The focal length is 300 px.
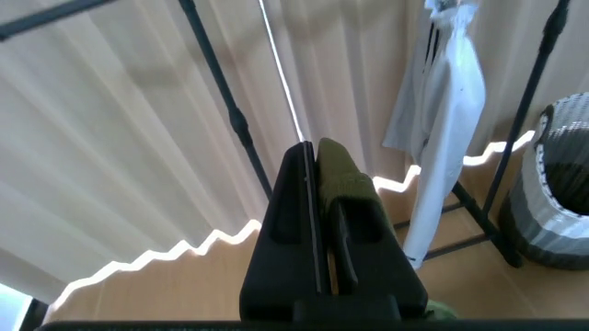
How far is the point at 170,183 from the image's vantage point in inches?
42.62

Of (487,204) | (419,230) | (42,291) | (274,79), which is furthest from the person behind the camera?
(42,291)

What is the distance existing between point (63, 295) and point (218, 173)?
108.9cm

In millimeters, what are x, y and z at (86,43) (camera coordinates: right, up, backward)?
(-492, 291, -714)

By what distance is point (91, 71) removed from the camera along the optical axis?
2.497 feet

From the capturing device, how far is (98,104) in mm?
827

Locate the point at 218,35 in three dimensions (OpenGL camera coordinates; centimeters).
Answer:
(-18.6, 32.6, -75.2)

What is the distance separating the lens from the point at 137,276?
141.8 centimetres

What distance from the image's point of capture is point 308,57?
2.755 ft

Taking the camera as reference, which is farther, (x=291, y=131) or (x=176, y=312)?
(x=176, y=312)

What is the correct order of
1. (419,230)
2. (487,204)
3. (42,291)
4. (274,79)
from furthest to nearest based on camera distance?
(42,291) → (487,204) → (274,79) → (419,230)

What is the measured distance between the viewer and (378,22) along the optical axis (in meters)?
0.816

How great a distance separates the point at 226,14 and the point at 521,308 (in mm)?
1253

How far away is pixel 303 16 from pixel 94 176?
0.839 m

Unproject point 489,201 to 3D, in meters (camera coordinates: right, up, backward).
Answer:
(0.720, -0.134, -1.102)

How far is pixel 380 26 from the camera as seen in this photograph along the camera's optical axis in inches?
32.46

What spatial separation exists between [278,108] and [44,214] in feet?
3.084

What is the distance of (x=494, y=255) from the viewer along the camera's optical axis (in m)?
1.100

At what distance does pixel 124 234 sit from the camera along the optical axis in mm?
1247

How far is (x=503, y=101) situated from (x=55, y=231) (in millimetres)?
1787

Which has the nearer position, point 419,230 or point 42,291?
point 419,230

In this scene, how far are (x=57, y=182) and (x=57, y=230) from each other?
0.286 m

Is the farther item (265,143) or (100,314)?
(100,314)
